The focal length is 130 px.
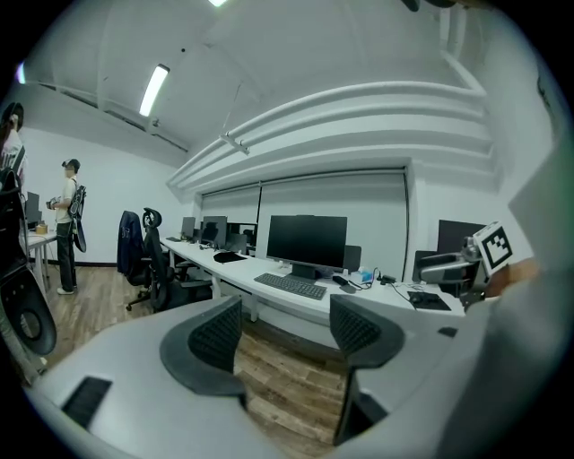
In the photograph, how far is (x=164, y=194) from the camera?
108.72 inches

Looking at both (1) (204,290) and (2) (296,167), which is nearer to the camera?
(1) (204,290)

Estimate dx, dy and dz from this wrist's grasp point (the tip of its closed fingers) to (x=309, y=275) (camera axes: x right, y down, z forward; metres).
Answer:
(0.158, 0.274, 0.810)

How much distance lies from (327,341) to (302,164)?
1873mm

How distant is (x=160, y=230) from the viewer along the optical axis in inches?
105.76

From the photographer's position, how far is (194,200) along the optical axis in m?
2.748

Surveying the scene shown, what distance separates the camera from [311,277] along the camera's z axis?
35.95 inches

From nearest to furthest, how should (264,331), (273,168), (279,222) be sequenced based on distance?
1. (279,222)
2. (264,331)
3. (273,168)

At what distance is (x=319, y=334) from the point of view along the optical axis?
1162mm

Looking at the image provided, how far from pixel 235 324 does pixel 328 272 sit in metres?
1.003

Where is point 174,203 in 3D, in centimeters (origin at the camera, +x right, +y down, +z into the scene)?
(-299.3, -68.0, 300.6)

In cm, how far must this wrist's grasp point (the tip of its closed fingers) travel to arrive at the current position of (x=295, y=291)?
63.0

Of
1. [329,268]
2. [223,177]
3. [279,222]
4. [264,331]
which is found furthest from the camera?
[223,177]

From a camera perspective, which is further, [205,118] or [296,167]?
[205,118]

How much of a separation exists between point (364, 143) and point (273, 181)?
1184mm

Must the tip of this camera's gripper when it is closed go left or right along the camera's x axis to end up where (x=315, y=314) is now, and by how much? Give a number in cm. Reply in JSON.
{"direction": "right", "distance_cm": 12.7}

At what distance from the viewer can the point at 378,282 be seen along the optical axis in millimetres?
836

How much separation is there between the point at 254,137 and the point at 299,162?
1.860ft

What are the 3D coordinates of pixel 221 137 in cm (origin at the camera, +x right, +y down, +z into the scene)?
(-68.7, -97.0, 119.3)

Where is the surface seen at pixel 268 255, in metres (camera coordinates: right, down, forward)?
(-0.132, 0.201, 1.000)

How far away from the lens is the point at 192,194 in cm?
282.4

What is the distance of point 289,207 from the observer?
1672mm

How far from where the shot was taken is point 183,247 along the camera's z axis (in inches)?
64.18

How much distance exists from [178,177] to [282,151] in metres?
2.708

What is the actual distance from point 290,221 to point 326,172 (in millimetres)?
873

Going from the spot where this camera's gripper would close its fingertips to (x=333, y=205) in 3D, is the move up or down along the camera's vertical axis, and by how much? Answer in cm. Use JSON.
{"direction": "up", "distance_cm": 30.7}

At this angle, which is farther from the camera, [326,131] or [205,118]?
[205,118]
